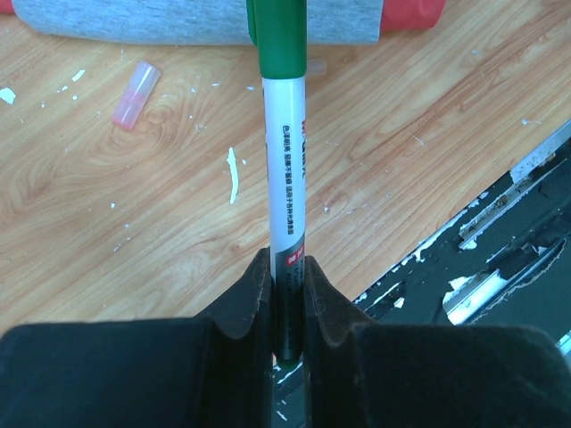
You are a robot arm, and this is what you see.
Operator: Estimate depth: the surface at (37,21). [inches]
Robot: 7 in
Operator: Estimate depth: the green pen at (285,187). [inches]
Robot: 4 in
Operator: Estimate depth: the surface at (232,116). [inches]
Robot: 8 in
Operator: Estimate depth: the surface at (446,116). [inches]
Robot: 9 in
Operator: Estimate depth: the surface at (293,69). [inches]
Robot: 3 in
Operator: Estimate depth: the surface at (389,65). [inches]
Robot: 9 in
